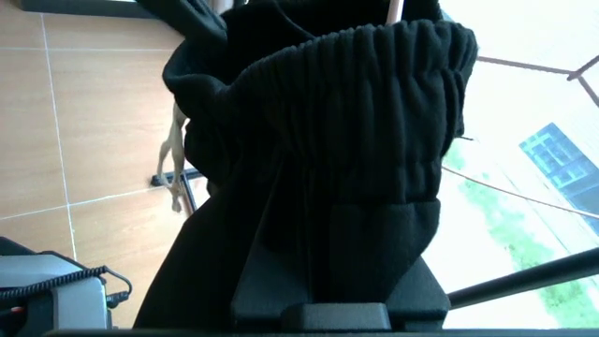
**Question:** Need the farther of the spot at pixel [38, 278] and the spot at pixel [56, 70] from the camera.
**Answer:** The spot at pixel [56, 70].

**Question:** Between the spot at pixel [25, 139] and the spot at pixel [100, 110], which is nearer the lens?
**Answer:** The spot at pixel [25, 139].

**Question:** Estimate depth: the spot at pixel [161, 54]. Use m. No need to be exact.
**Answer:** 1.6 m.

**Question:** The spot at pixel [40, 25] — depth (m)? No need to be exact.
**Answer:** 1.4 m.

**Question:** How far is it from the spot at pixel [23, 161] over to the spot at pixel [40, 25] (m)? No need to be exact.
**Answer:** 0.7 m.

**Question:** Tell me the distance from the camera to the spot at pixel [23, 161]. Use m. No need to be exact.
**Answer:** 1.0 m.

